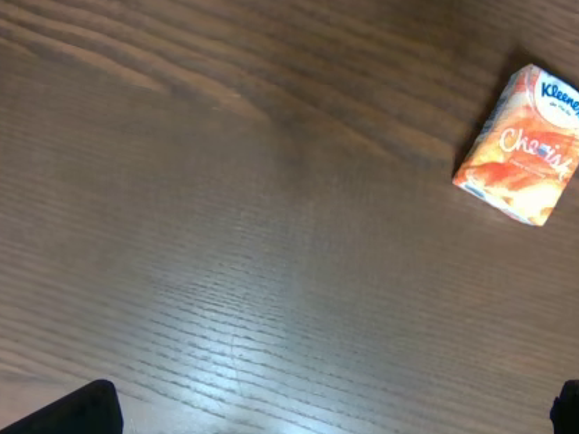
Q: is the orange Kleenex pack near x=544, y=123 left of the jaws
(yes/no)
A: no
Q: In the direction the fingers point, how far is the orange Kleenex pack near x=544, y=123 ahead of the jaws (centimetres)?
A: 17.4
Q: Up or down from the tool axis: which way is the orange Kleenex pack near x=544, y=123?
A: up
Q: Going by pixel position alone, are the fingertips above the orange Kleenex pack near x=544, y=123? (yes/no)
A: no
